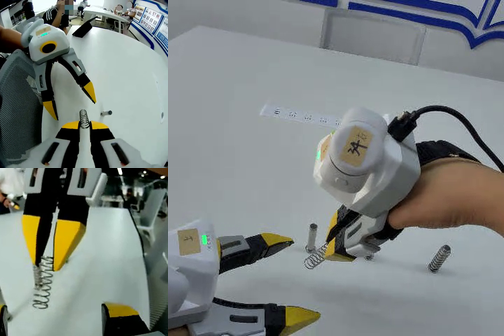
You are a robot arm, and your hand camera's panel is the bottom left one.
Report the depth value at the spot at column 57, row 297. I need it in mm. I'd estimate 228 mm.
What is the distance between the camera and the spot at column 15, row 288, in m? Roughly 0.233 m from the viewpoint.
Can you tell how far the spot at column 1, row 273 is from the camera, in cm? 27.6 cm or so.
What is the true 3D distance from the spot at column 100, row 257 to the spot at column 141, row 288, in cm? It comes to 15.6 cm.
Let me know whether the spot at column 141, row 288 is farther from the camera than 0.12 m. Yes
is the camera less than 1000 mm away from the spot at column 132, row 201 No
